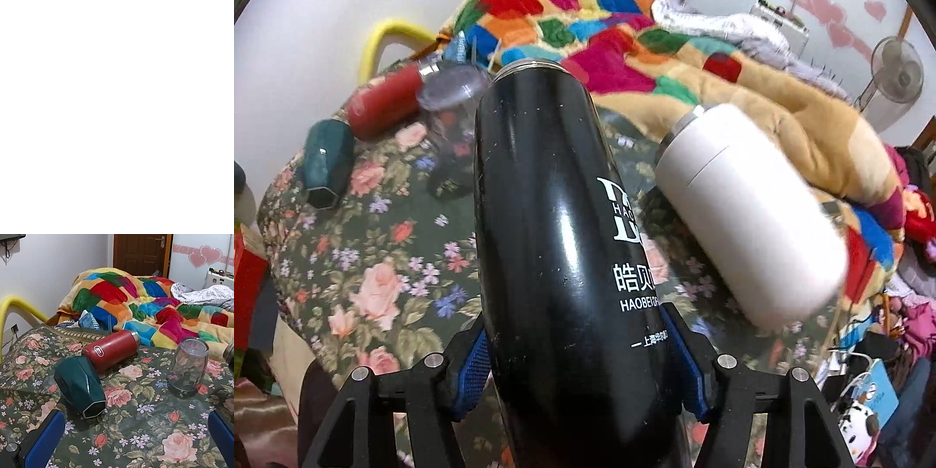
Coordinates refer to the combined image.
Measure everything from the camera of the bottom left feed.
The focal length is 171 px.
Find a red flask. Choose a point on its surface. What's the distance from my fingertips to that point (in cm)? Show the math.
Where the fingertips would meet: pixel (135, 407), depth ≈ 13.1 cm
Red flask: pixel (111, 353), depth ≈ 32.3 cm
Ahead = object depth - fingertip depth = 32.3 - 13.1 = 19.2 cm
Right of the fingertips ≈ -4.7 cm
Down from the fingertips ≈ -5.2 cm
Straight-line distance = √(ahead² + right² + down²) = √(19.2² + (-4.7)² + (-5.2)²) = 20.4 cm
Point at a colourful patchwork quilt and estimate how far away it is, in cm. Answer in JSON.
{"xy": [150, 306], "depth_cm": 81.8}
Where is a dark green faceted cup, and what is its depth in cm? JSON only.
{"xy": [80, 387], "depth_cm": 23.8}
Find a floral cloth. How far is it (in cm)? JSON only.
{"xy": [136, 448], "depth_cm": 22.7}
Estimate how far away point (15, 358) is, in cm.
39.6
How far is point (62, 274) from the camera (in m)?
1.487
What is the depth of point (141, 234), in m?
2.089
